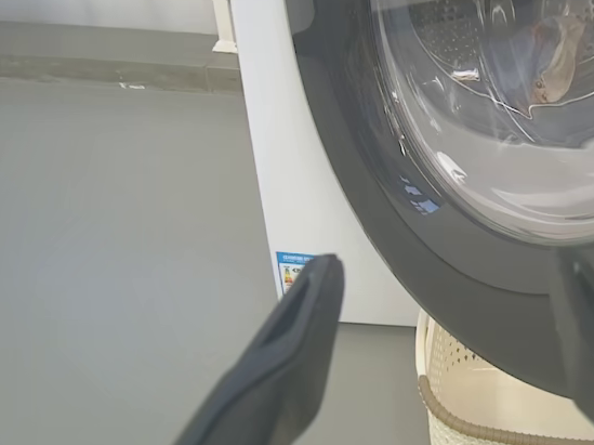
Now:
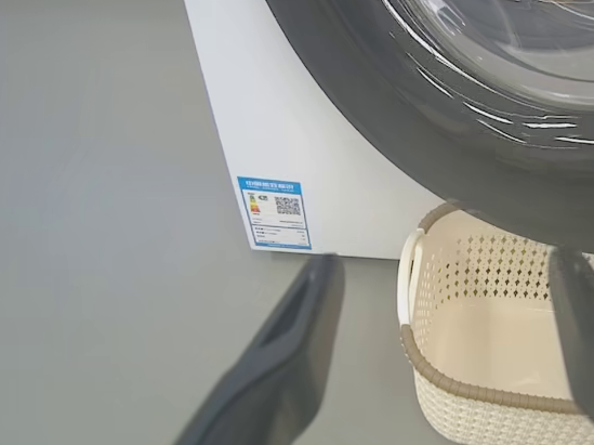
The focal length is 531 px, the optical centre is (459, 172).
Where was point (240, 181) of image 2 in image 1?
[278, 255]
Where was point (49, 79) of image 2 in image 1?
[98, 170]
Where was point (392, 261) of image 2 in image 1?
[409, 328]
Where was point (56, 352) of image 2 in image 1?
[106, 412]
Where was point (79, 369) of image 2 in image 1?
[126, 427]
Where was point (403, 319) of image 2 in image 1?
[420, 372]
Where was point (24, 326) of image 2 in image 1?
[76, 389]
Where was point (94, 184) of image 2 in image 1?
[139, 263]
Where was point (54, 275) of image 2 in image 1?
[103, 343]
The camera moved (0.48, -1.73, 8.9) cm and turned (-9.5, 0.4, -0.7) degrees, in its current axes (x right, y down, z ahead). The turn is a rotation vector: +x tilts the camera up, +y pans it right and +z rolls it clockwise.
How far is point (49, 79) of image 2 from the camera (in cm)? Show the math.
In image 1: (98, 170)
Lens distortion: too large to triangulate
Depth by eye ~ 84.1 cm
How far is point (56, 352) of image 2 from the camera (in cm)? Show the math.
In image 1: (106, 412)
Lens distortion: too large to triangulate
Depth by eye ~ 51.4 cm
